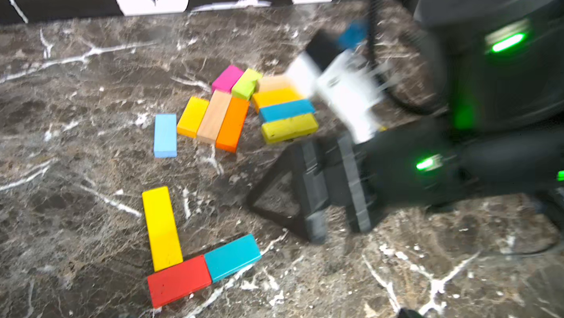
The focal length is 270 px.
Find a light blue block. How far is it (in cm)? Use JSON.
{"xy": [236, 255], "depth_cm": 30.0}
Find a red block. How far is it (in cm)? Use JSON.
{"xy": [186, 278], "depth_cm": 27.8}
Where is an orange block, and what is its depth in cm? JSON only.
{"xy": [230, 129], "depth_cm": 39.2}
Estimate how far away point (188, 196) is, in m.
0.342
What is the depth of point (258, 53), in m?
0.515
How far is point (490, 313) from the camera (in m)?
0.334
